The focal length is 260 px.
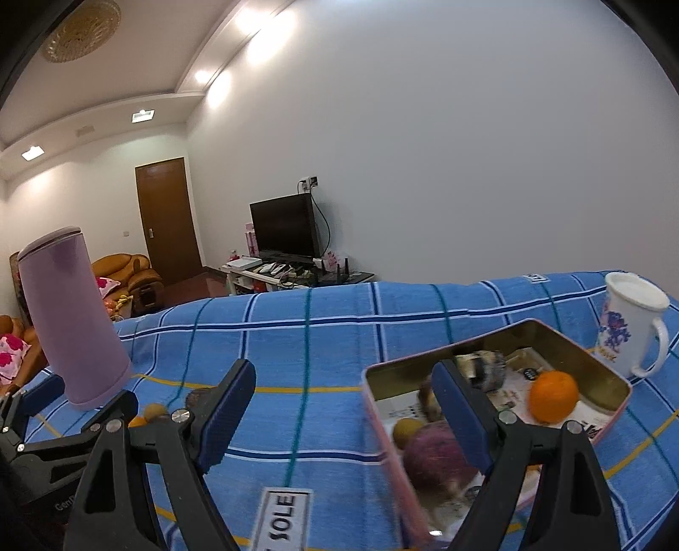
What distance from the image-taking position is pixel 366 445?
7.14 inches

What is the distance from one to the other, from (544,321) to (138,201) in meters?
4.691

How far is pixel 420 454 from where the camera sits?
12.5cm

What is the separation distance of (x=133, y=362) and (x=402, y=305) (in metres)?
0.410

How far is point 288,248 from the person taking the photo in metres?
1.927

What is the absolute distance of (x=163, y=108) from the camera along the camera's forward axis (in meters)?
2.396

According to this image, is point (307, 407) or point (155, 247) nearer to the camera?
point (307, 407)

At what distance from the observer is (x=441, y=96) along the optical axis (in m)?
0.938

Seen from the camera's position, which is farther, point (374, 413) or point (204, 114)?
point (204, 114)

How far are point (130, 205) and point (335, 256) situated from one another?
12.084ft

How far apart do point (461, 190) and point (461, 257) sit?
0.337 meters

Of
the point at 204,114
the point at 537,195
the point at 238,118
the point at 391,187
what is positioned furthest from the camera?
the point at 204,114

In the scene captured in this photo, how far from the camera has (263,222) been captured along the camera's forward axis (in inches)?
80.56

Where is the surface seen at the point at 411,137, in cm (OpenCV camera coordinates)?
(35.6, -79.8, 114.5)

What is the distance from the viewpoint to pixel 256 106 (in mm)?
1867

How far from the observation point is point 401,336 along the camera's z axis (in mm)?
275

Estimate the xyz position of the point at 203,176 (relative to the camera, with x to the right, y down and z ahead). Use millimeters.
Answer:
(-2036, -1698, 3142)
